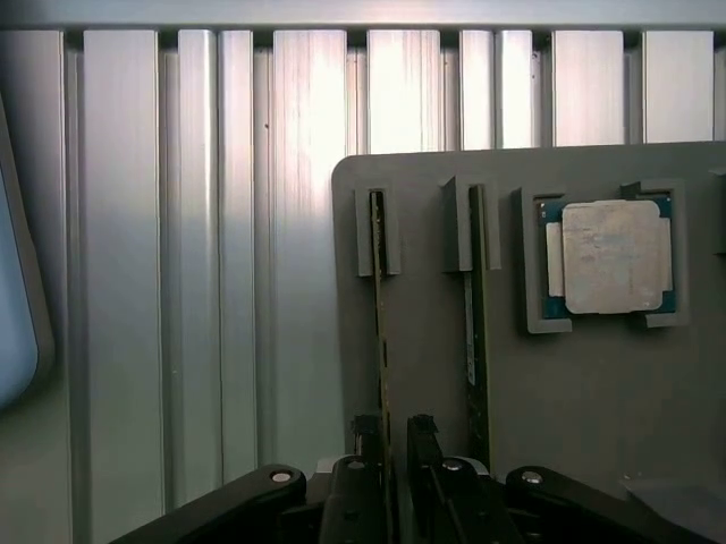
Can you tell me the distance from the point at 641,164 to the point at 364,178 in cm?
11.6

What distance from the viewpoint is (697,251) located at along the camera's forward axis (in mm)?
184

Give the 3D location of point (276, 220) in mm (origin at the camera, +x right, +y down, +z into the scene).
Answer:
(-36, -24, 188)

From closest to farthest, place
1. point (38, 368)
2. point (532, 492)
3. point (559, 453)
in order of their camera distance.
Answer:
point (532, 492) < point (38, 368) < point (559, 453)

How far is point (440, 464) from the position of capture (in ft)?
0.344

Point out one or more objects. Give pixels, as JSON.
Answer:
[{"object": "thin green ram stick", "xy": [382, 329]}]

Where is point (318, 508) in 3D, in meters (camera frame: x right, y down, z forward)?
(-0.009, 0.048, 0.092)

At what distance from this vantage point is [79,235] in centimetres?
18.7

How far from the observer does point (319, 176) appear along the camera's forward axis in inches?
7.42

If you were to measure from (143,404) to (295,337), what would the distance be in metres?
0.070

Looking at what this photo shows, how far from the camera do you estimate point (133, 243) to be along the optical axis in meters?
0.187

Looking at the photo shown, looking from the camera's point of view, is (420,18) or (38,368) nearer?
(38,368)

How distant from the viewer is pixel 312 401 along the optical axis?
0.188 meters

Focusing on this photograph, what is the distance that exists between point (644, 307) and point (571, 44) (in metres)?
0.116

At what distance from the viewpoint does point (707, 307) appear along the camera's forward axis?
18.4cm

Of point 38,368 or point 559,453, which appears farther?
point 559,453

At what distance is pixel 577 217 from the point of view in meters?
0.170

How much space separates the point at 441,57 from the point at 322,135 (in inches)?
2.50
